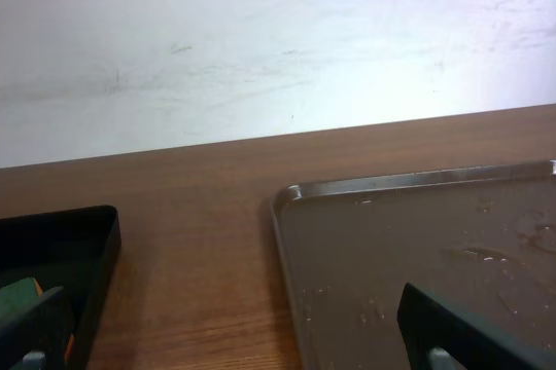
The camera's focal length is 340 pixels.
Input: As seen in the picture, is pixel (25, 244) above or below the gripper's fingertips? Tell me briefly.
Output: Pixel (25, 244) appears above the gripper's fingertips in the picture.
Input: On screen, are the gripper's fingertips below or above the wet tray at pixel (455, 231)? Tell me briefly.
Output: In the shot, the gripper's fingertips are below the wet tray at pixel (455, 231).
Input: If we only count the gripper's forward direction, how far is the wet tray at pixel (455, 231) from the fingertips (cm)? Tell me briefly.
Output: Roughly 22.5 cm.
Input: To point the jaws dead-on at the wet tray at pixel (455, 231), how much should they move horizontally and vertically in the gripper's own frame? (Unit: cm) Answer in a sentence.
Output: The gripper should go 23.1 cm right and 12.6 cm down.
